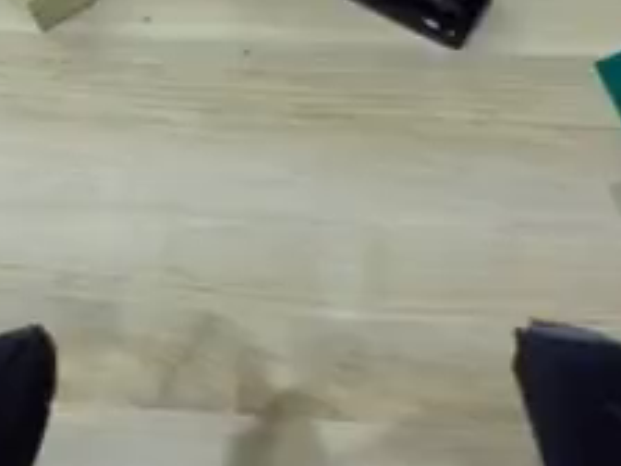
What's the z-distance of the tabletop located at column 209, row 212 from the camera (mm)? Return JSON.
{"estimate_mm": 479}
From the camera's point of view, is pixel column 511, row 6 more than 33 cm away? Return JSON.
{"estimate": true}
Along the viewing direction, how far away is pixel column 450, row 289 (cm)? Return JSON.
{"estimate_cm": 46.7}
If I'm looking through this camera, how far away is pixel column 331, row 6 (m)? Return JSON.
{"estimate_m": 0.508}
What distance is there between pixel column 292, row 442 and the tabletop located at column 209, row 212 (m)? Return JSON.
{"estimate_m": 0.115}
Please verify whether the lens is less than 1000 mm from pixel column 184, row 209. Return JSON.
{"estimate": true}
